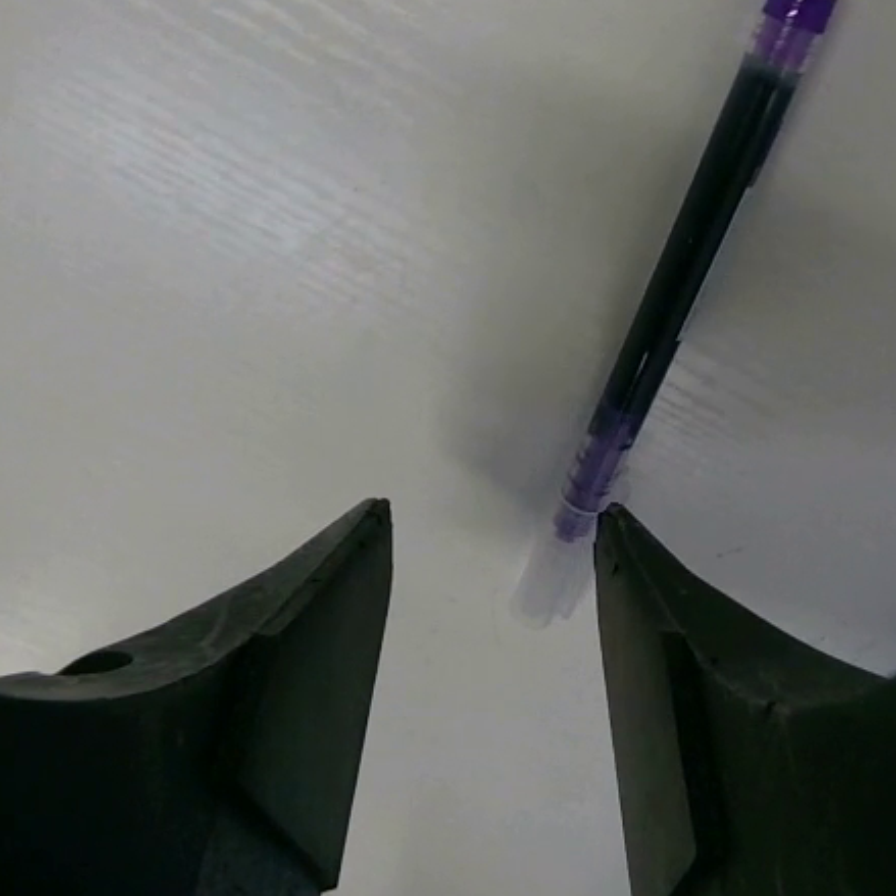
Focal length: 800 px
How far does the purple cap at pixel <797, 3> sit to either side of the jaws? Something like 4.5 centimeters to the right.
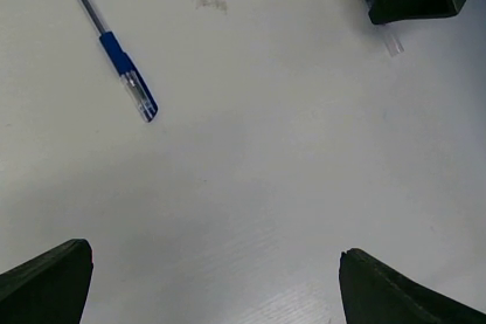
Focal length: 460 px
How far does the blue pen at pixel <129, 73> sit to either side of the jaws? Something like 6.6 centimeters to the left.
